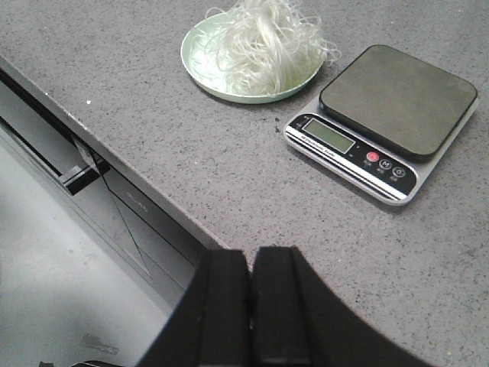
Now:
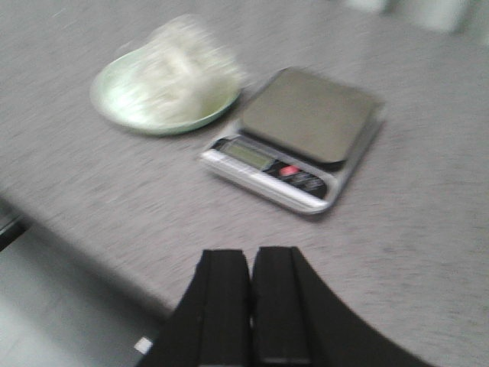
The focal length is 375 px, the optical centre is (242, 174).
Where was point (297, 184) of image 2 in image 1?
[378, 172]
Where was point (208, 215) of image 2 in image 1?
[286, 190]
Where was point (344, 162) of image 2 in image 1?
[431, 155]
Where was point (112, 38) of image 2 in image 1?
out of view
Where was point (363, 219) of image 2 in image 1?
[445, 215]
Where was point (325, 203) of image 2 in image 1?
[408, 196]
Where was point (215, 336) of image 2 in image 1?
on the gripper
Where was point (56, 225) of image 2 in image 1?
[145, 181]
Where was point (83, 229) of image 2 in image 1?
[169, 188]
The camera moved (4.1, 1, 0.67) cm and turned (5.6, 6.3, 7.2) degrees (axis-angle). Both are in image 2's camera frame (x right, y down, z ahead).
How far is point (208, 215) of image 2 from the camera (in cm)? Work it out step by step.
Same point in image 1: (286, 190)
Lens distortion: small
Corrected for the turn = (286, 190) rotated by (-5.6, -6.3, -7.2) degrees = (249, 224)
Disparity in x = 249 - 208 = 41 px
Pixels from centre = 249 - 242 = 7 px
Depth = (focal length * move right - pixels from centre * move ahead) / disparity = (375 * 4.1 - 7 * 0.67) / 41 = (1537.5 - 4.69) / 41 = 1532.81 / 41 = 37.4 cm
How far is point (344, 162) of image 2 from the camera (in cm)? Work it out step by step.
Same point in image 1: (431, 155)
Lens distortion: small
Corrected for the turn = (431, 155) rotated by (-5.6, -6.3, -7.2) degrees = (380, 172)
Disparity in x = 380 - 344 = 36 px
Pixels from centre = 380 - 242 = 138 px
Depth = (focal length * move right - pixels from centre * move ahead) / disparity = (375 * 4.1 - 138 * 0.67) / 36 = (1537.5 - 92.46) / 36 = 1445.04 / 36 = 40.1 cm
